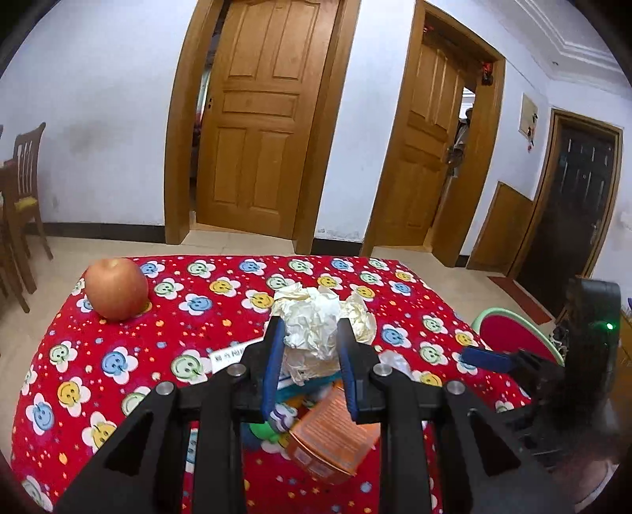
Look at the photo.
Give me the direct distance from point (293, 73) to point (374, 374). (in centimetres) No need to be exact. Approx. 172 centimetres.
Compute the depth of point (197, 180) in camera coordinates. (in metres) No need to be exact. Approx. 1.59 metres.
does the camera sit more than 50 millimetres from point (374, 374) Yes.
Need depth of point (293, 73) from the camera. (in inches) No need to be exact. Approx. 49 inches.
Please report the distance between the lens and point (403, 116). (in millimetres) Approx. 1264 millimetres.
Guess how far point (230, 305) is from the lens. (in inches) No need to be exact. Approx. 10 inches.
